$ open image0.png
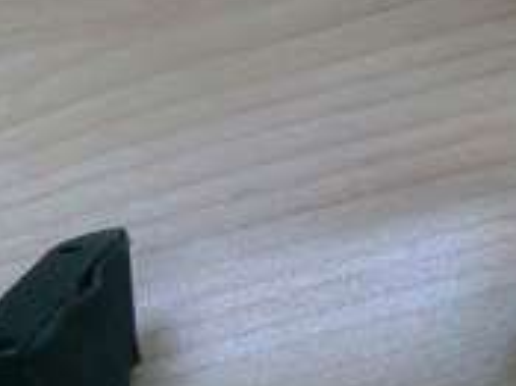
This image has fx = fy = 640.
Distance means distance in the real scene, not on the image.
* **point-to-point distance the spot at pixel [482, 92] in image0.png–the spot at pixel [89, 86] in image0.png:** 0.082 m
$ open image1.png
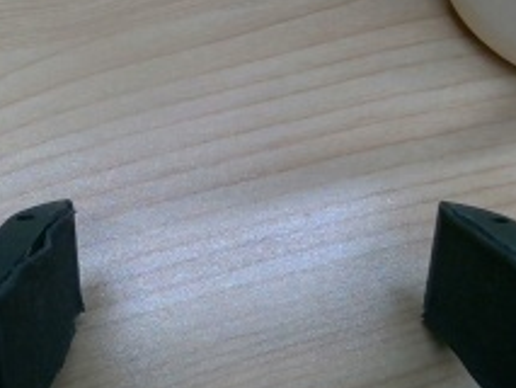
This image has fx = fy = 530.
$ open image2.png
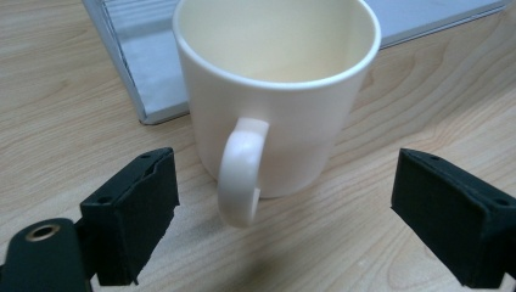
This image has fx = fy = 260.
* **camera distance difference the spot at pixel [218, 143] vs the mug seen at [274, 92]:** 0.036 m
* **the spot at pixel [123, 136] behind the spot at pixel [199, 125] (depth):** 0.051 m
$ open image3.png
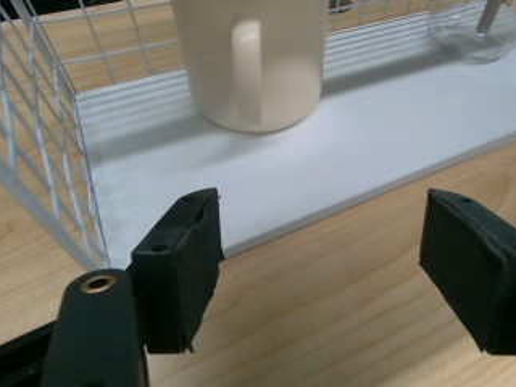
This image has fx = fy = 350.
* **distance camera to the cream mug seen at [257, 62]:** 0.147 m
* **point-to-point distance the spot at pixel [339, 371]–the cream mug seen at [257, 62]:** 0.137 m
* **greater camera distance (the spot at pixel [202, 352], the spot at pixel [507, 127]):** the spot at pixel [507, 127]
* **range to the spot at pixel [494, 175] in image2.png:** 0.176 m
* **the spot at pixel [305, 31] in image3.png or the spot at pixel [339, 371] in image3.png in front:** the spot at pixel [339, 371] in image3.png
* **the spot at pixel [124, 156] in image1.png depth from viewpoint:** 0.120 m
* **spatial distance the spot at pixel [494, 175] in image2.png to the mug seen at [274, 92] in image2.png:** 0.184 m
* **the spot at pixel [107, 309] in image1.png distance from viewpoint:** 0.102 m
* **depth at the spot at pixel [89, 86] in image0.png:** 0.137 m
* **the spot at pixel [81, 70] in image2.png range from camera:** 0.208 m
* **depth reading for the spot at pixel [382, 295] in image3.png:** 0.167 m
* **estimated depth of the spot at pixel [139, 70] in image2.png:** 0.189 m
